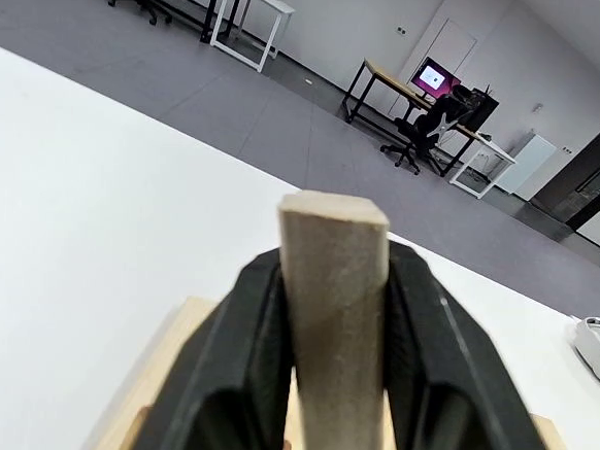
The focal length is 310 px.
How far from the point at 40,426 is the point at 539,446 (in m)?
0.254

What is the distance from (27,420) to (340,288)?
9.11 inches

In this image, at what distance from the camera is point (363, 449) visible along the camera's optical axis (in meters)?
0.079

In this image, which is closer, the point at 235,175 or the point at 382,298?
the point at 382,298

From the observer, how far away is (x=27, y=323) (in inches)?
8.95

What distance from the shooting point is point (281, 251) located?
0.069 metres

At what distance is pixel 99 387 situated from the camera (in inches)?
8.50

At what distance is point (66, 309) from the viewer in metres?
0.245

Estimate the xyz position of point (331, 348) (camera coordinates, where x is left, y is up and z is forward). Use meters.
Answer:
(-0.007, -0.029, 0.071)

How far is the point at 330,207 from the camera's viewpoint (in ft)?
0.220

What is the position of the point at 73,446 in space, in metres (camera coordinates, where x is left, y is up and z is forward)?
(0.134, -0.131, 0.188)

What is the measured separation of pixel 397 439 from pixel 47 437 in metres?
0.223

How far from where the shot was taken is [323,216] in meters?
0.064

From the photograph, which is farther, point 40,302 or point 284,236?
point 40,302

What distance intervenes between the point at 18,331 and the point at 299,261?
0.832 ft

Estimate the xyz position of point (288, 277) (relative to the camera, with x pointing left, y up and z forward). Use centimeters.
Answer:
(0.3, -1.2, 6.9)

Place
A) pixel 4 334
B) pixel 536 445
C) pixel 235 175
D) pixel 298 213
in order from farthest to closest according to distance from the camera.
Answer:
pixel 235 175 > pixel 4 334 > pixel 298 213 > pixel 536 445

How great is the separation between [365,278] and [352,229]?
0.011 meters

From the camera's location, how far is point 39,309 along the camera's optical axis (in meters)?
0.237

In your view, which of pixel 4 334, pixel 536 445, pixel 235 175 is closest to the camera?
pixel 536 445

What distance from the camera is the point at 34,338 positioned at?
222mm

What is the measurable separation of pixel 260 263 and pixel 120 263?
0.883ft
